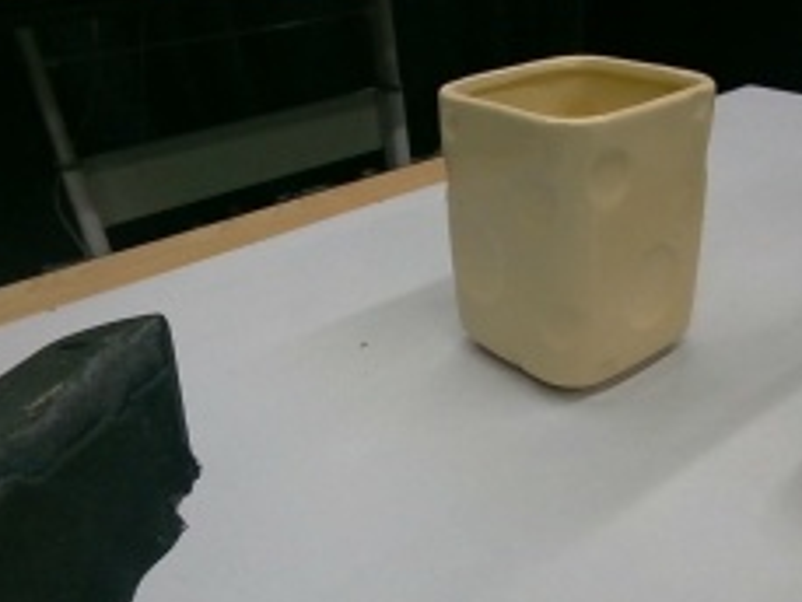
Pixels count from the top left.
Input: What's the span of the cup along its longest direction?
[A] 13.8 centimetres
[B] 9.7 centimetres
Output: A
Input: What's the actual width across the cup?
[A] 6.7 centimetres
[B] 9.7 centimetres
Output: B
